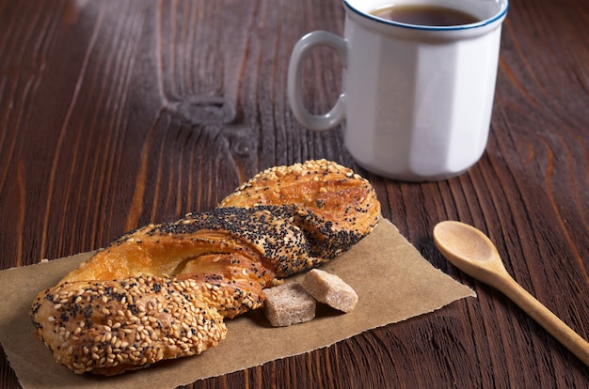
**how wide the braided bread roll at (x=200, y=270) is? Round it.**
about 2 inches

**Would the mug handle at (x=296, y=83) make it through a 3 inches-wide passage? Write 1 for yes and 0 for no.**
1

**Decide: the mug handle at (x=296, y=83) or the brown sugar cube at (x=330, y=289), larger in actual size.**
the mug handle

